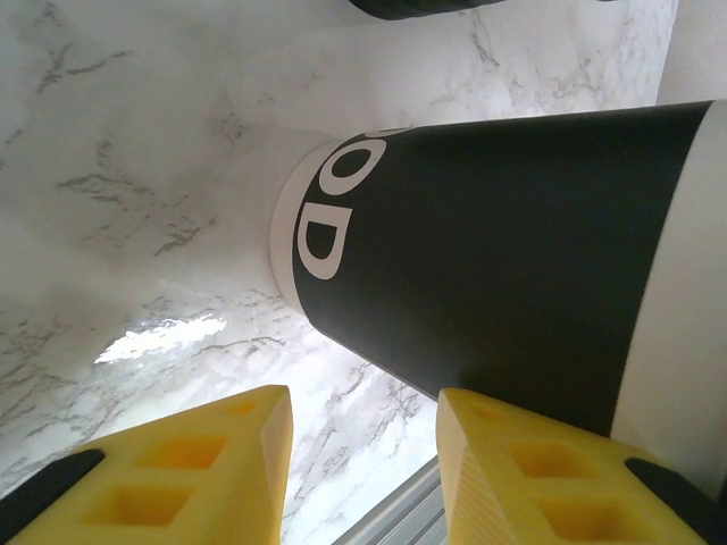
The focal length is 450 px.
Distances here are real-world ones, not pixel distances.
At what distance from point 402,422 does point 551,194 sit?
165 mm

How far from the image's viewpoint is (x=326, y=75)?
13.0 centimetres

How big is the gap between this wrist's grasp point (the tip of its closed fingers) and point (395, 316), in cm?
2.1

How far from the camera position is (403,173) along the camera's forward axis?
0.321ft

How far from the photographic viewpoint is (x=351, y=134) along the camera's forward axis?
143mm

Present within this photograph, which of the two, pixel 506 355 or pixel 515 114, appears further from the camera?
pixel 515 114

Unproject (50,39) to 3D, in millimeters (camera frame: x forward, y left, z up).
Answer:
(79, 56, 41)

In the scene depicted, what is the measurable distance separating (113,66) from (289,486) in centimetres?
14.0

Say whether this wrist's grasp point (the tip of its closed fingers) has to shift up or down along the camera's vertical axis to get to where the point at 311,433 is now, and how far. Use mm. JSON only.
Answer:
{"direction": "down", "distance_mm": 29}

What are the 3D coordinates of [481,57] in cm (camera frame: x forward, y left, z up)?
(19.5, -5.3, 9.4)

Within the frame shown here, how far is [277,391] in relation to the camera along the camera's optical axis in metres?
0.086

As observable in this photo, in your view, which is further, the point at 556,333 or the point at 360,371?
the point at 360,371

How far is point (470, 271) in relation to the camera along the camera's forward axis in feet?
0.261

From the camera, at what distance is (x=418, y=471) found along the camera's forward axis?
0.792ft

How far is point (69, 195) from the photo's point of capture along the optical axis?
0.284ft

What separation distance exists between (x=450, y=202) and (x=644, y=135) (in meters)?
0.033

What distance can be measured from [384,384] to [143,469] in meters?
0.141

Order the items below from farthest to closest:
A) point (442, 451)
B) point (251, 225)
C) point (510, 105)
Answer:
point (510, 105) > point (251, 225) > point (442, 451)

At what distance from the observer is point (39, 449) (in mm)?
92

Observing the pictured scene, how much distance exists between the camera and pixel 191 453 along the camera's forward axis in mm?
72

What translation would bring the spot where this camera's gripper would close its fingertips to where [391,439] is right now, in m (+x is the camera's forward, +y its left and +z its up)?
(0.114, -0.013, -0.050)

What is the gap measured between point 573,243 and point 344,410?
0.420 feet

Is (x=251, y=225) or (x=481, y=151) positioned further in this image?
(x=251, y=225)

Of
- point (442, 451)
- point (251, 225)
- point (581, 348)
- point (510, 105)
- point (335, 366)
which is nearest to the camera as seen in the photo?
point (581, 348)

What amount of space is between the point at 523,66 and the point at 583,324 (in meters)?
0.205

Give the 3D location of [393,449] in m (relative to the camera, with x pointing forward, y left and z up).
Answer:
(0.213, -0.015, -0.086)

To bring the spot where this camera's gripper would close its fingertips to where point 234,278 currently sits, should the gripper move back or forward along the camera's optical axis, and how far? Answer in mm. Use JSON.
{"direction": "forward", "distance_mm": 26}
